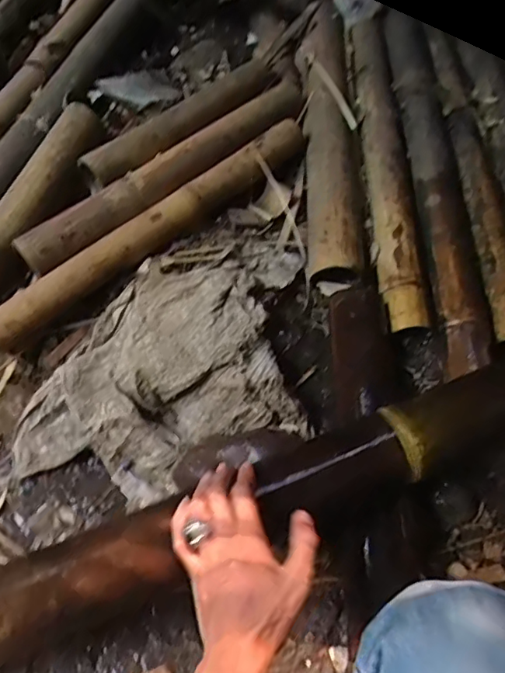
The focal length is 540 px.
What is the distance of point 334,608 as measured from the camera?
61.0 centimetres

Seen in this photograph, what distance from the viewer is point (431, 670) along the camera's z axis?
1.113 ft

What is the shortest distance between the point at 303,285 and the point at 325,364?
4.83 inches

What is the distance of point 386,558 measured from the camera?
0.654 meters

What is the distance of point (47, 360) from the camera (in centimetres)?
75.9

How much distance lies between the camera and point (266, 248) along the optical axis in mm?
795

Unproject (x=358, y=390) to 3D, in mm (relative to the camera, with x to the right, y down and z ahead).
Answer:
(139, 70, 714)

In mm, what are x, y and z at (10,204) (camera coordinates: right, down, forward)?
(-354, -193, 792)

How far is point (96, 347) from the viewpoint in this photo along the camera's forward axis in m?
0.726

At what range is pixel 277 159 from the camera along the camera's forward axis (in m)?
0.854

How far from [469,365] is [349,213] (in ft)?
0.886

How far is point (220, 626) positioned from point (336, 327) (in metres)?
0.390

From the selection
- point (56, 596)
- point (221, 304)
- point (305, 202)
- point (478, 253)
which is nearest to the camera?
point (56, 596)

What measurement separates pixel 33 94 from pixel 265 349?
1.971 ft

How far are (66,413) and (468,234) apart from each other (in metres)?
0.613

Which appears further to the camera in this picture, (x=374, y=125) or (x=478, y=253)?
(x=374, y=125)

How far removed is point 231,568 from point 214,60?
2.914 ft

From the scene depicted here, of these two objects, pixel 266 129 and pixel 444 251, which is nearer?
pixel 444 251

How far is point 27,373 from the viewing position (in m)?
0.741

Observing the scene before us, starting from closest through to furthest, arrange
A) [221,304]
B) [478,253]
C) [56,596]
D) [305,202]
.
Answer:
[56,596] → [221,304] → [478,253] → [305,202]

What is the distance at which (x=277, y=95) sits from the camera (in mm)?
928

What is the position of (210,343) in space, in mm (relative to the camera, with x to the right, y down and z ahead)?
(-54, 9, 705)

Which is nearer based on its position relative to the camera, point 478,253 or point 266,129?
point 478,253
